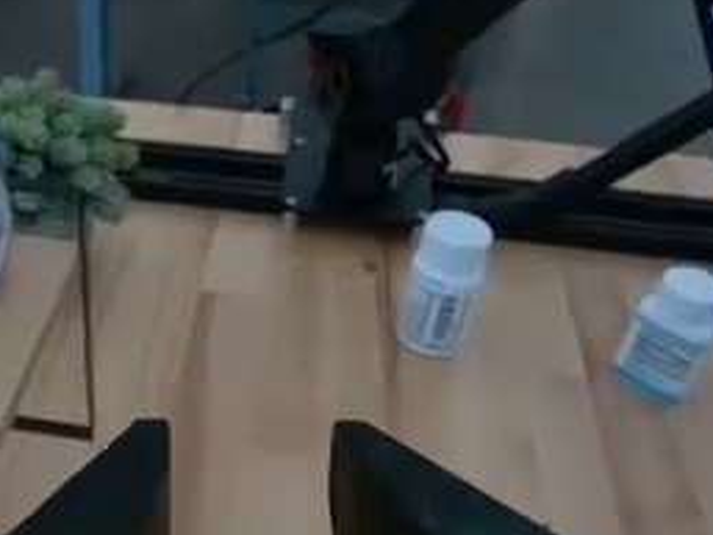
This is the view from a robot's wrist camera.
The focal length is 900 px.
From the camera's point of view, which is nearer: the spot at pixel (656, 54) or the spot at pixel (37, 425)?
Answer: the spot at pixel (37, 425)
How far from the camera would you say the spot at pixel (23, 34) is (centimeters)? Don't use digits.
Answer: two hundred eighty-six centimetres
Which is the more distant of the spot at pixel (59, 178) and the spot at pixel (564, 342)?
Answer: the spot at pixel (564, 342)
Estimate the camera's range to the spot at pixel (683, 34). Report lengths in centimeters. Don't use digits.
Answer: three hundred fifty-five centimetres
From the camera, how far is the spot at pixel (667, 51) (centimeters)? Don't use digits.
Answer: three hundred thirty-eight centimetres
